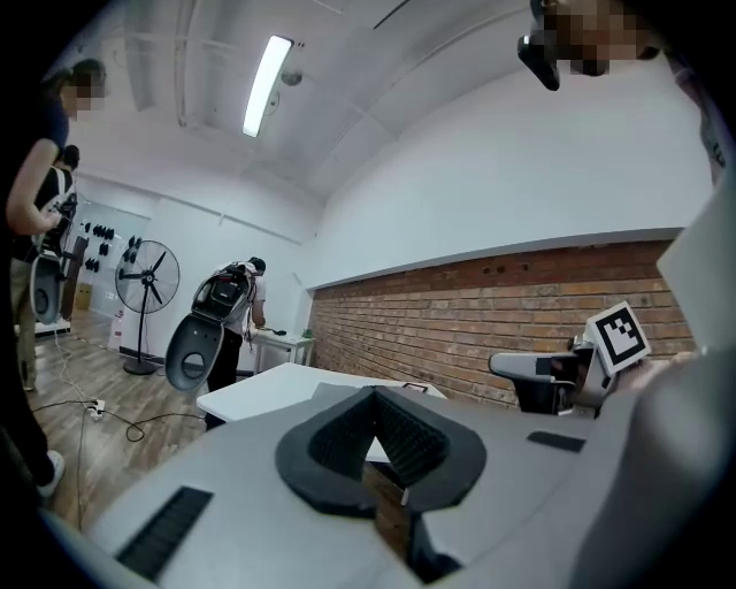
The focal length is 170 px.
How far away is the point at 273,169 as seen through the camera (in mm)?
2265

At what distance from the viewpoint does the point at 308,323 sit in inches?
96.72

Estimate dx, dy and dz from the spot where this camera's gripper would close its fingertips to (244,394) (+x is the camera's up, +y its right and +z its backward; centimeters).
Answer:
(-24.3, -38.7, -30.6)

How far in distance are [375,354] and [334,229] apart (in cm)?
168.1

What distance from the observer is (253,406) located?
1.211ft

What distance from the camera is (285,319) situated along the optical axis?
234.9cm

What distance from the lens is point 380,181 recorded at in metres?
1.558

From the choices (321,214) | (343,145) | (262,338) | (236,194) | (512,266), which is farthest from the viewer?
(321,214)

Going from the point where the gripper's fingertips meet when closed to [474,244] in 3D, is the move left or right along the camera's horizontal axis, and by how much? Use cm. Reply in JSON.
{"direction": "right", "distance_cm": 48.0}

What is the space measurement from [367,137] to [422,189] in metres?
1.312

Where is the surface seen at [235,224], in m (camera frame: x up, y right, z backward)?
(0.998, -1.896, -1.987)

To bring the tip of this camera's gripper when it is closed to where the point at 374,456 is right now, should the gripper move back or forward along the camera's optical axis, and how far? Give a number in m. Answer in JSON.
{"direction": "forward", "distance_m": 0.190}

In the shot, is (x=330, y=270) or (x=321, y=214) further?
(x=321, y=214)

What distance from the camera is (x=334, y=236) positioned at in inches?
82.11

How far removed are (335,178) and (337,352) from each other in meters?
2.488

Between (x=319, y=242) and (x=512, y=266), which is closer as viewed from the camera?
(x=512, y=266)

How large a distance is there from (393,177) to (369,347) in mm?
1488

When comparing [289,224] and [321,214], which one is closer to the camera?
[289,224]

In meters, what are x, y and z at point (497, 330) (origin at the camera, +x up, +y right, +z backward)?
(-0.159, 0.576, -0.679)

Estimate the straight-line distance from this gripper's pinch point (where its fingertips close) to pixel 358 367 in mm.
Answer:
1360

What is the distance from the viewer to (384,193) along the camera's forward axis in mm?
1433

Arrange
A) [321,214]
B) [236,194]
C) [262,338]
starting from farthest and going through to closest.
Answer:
[321,214]
[236,194]
[262,338]

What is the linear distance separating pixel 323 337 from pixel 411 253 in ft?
4.694

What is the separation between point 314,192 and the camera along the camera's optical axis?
2.726 m

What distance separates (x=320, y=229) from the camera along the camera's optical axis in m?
2.663

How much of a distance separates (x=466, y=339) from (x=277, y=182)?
3.252 metres

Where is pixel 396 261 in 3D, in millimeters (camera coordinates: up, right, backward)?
(223, 170, -1117)
